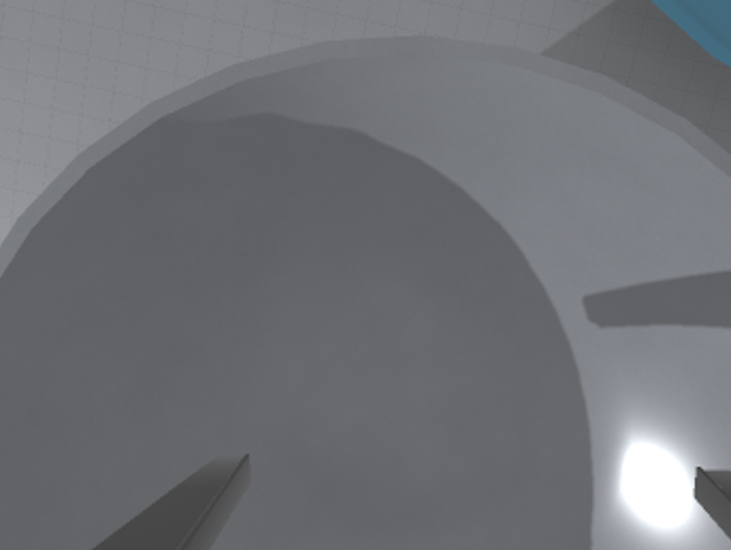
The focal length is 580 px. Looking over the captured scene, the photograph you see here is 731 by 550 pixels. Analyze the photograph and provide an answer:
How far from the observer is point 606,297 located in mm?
147

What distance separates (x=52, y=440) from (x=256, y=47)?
0.113 m

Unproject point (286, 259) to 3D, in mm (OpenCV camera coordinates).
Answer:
(-21, -4, 160)

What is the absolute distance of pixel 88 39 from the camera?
17.0cm

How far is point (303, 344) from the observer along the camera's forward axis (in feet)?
0.566

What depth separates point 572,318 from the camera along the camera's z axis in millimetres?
157

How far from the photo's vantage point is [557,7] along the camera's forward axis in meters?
0.157

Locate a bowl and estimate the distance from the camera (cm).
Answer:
[414,384], 17.1 cm

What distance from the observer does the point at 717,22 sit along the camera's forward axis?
13.7cm

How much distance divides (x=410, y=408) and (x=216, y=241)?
0.074 m

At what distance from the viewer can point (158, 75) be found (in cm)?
17.0

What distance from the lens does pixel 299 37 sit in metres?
0.165

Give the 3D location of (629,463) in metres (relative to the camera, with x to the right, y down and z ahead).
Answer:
(0.074, 0.053, 0.156)
